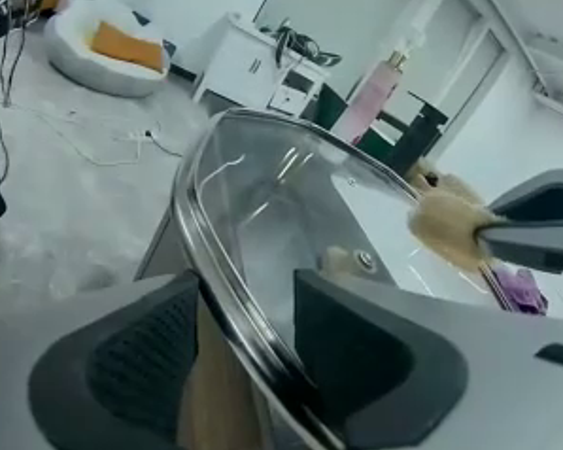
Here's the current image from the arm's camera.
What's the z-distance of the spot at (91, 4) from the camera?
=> I'd say 4.6 feet.
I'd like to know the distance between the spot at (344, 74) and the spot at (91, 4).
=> 9.0 feet
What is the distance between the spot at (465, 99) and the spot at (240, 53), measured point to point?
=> Best guess: 11.3 feet.
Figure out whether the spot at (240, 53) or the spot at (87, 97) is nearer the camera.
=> Should be the spot at (87, 97).
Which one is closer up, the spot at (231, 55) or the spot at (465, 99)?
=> I'd say the spot at (231, 55).
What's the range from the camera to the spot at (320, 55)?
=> I'd estimate 7.6 feet.
